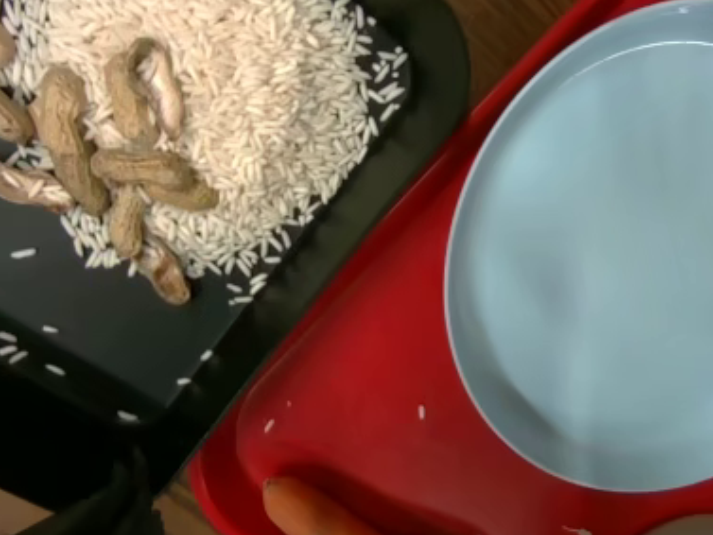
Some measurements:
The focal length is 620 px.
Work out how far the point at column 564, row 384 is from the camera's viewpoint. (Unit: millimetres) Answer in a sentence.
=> From the lens, the point at column 564, row 384 is about 239 mm away.
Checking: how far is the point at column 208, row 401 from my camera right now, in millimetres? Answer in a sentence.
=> In this image, the depth of the point at column 208, row 401 is roughly 210 mm.
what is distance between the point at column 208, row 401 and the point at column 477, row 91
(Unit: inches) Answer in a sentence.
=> The distance separating the point at column 208, row 401 and the point at column 477, row 91 is roughly 5.4 in.
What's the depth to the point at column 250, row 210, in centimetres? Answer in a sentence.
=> The distance between the lens and the point at column 250, row 210 is 21.0 cm.
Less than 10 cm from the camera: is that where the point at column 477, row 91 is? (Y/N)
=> N
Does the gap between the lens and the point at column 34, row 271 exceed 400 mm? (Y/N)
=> N
